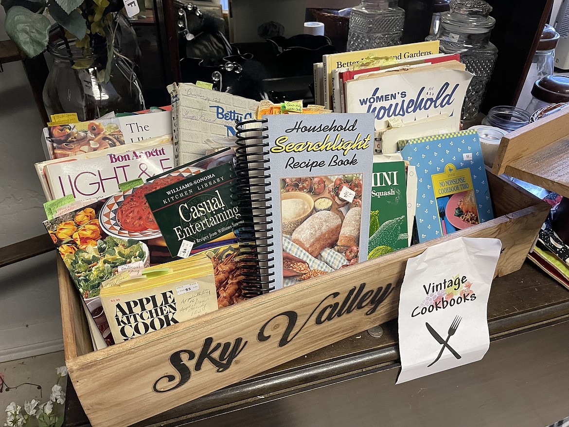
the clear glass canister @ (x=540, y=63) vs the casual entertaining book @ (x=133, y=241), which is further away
clear glass canister
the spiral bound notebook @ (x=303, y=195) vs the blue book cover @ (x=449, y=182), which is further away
blue book cover
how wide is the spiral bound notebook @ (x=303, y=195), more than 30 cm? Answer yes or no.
no
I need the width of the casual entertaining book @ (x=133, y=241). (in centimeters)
21.5
